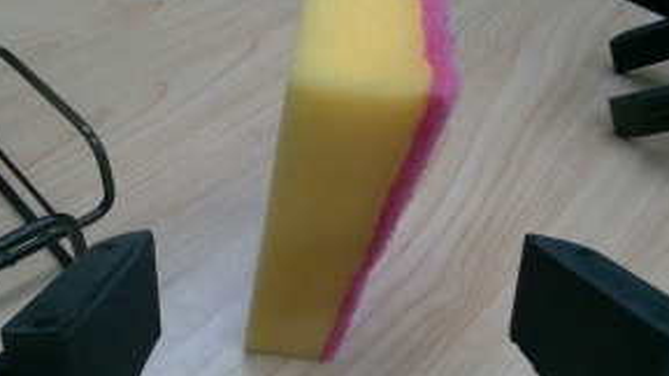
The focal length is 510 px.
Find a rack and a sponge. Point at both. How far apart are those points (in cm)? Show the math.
Rack: at (47, 226), depth ≈ 13.4 cm
Sponge: at (372, 89), depth ≈ 8.4 cm
Gap across the image ≈ 8.1 cm
Depth gap = 13.4 - 8.4 = 5.0 cm
Total distance = √(gap across the image² + depth gap²) = √(8.1² + 5.0²) = 9.5 cm
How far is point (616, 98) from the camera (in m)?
0.257
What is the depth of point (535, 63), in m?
0.308
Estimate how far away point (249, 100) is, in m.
0.247
